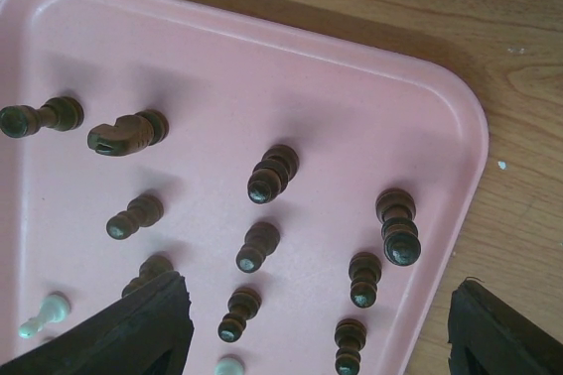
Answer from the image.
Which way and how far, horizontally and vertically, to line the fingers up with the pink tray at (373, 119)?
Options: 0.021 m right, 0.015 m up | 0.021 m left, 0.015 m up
0.021 m right, 0.015 m up
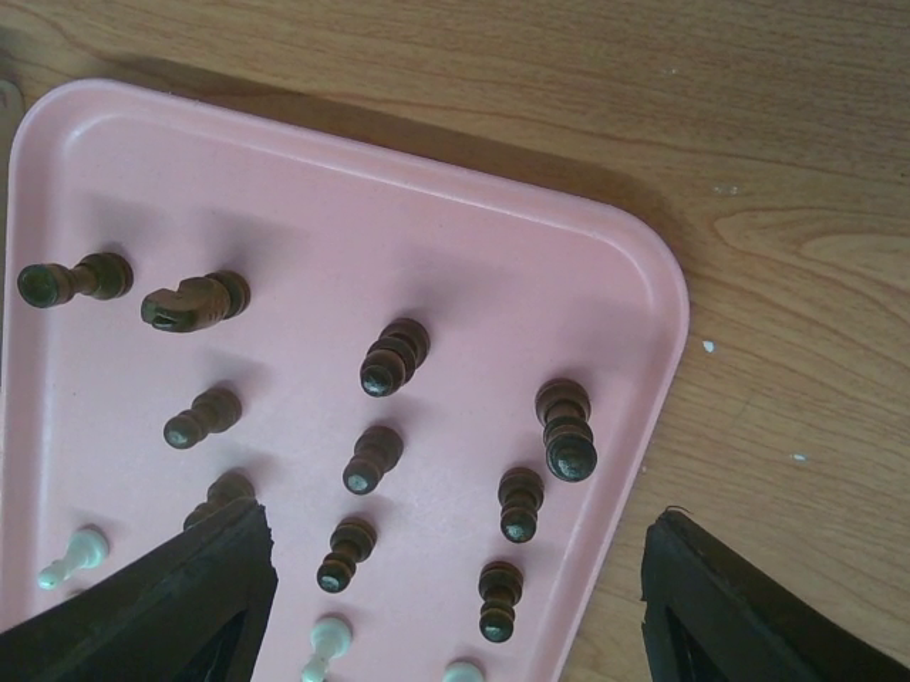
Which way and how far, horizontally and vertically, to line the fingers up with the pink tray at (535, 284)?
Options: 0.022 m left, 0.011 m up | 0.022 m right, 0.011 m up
0.022 m right, 0.011 m up
